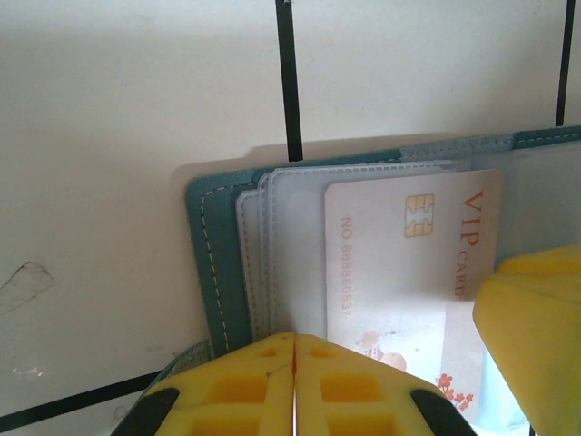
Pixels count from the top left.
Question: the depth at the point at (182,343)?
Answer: Close to 90 millimeters.

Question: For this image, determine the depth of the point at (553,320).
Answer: Close to 72 millimeters.

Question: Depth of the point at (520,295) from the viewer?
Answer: Roughly 82 millimeters from the viewpoint.

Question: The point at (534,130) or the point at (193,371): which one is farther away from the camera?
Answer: It would be the point at (534,130).

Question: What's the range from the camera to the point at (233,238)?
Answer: It's roughly 84 millimeters from the lens.

